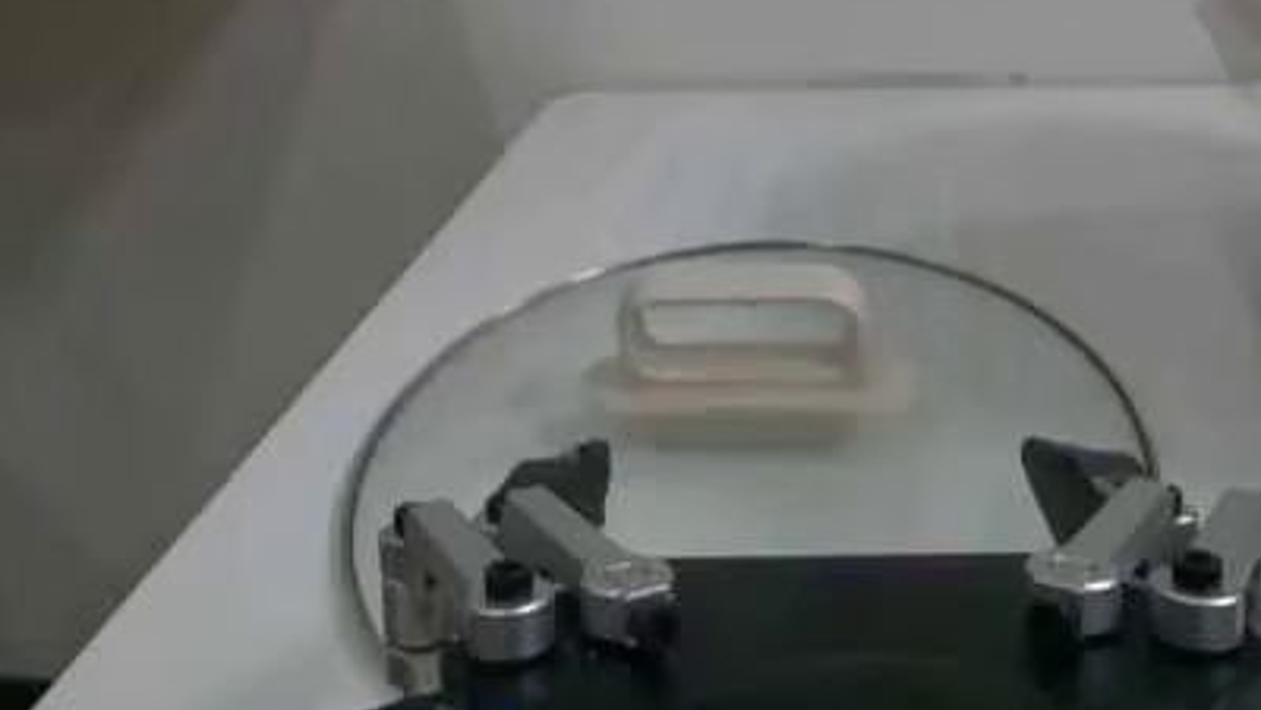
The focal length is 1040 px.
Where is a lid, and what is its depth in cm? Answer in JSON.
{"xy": [814, 389], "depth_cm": 36.0}
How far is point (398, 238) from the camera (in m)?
0.806
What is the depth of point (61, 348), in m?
0.888
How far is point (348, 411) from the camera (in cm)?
41.6
